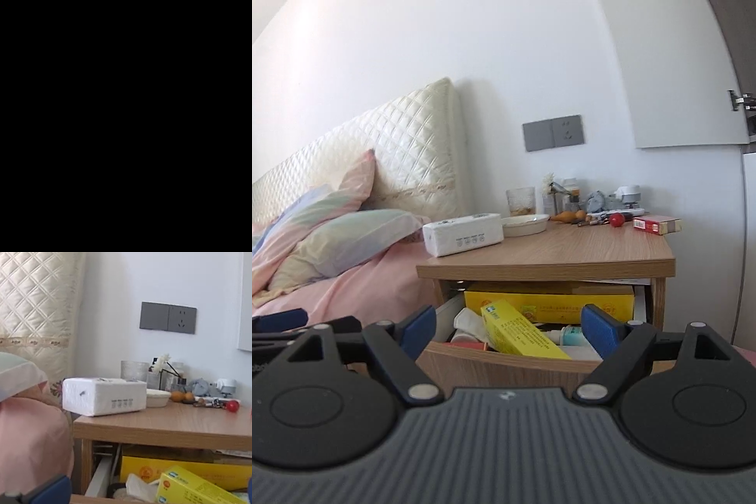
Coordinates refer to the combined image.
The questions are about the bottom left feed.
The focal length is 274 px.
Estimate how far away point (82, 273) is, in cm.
69.7
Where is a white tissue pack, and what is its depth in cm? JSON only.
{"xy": [105, 396], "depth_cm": 43.5}
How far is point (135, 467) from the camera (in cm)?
42.6
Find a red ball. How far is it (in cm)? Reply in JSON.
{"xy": [233, 406], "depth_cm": 63.6}
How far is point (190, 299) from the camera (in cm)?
80.1
